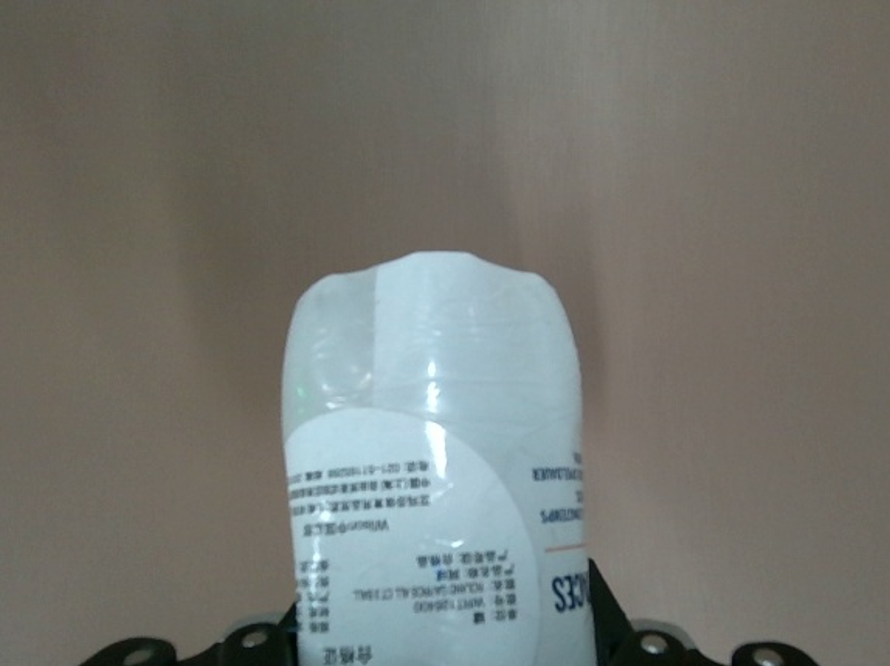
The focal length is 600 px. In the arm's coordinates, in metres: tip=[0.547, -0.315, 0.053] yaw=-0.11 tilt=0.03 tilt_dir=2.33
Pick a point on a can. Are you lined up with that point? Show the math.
Can: pixel (431, 528)
Spot straight below the gripper: (476, 535)
Error right in the picture ≈ 0.001 m
Error up in the picture ≈ 0.041 m
Picture right, in the arm's axes = (cos(yaw), sin(yaw)) = (cos(-0.11), sin(-0.11)) = (0.994, -0.110)
Picture up, in the arm's axes = (-sin(yaw), cos(yaw)) = (0.110, 0.994)
Move = error right × picture right + error up × picture up = 0.001 × (0.994, -0.110) + 0.041 × (0.110, 0.994) = (0.006, 0.041) m
Target = tip + move = (0.547, -0.315) + (0.006, 0.041) = (0.553, -0.274) m
Length of the move = √(0.006² + 0.041²) = 0.041 m
Lined up (within 0.02 m)? 0.041 ≥ 0.02, so no
